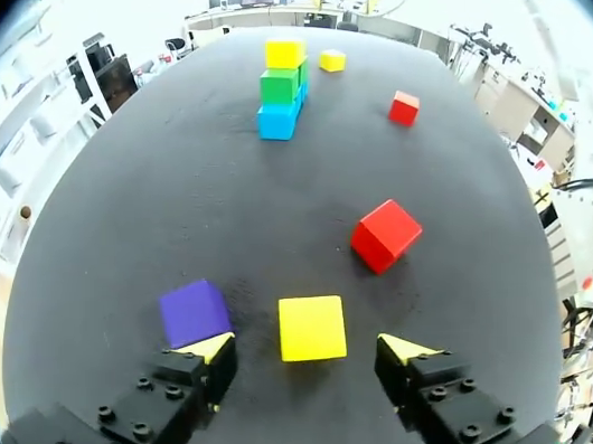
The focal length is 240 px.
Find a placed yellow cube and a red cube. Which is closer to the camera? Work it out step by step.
Placed yellow cube: pixel (332, 60), depth ≈ 28.1 cm
Red cube: pixel (387, 230), depth ≈ 13.5 cm
Depths: 13.5 < 28.1
Answer: red cube
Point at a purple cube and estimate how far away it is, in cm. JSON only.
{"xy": [194, 309], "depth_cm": 11.0}
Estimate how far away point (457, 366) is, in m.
0.061
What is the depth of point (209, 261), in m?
0.152
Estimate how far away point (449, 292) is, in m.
0.147
